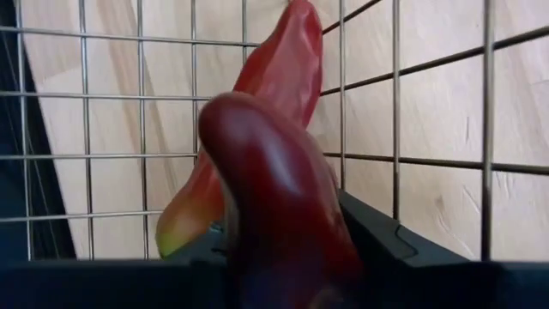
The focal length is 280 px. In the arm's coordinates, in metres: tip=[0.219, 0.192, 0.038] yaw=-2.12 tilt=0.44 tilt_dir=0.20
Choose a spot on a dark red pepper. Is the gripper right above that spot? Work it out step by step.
Dark red pepper: pixel (271, 274)
Going straight down, the gripper lands at: (316, 186)
Offset right in the picture ≈ 0.004 m
Offset up in the picture ≈ -0.006 m
Picture right, in the arm's axes = (cos(yaw), sin(yaw)) = (cos(-2.12), sin(-2.12)) = (-0.522, -0.853)
Picture up, in the arm's axes = (-sin(yaw), cos(yaw)) = (0.853, -0.522)
Move = offset right × picture right + offset up × picture up = 0.004 × (-0.522, -0.853) + (-0.006) × (0.853, -0.522) = (-0.007, 0.000) m
New position = tip + move = (0.219, 0.192) + (-0.007, 0.000) = (0.212, 0.192) m
Length of the move = √((-0.007)² + 0.000²) = 0.007 m
Lined up (within 0.02 m)? 0.007 < 0.02, so yes
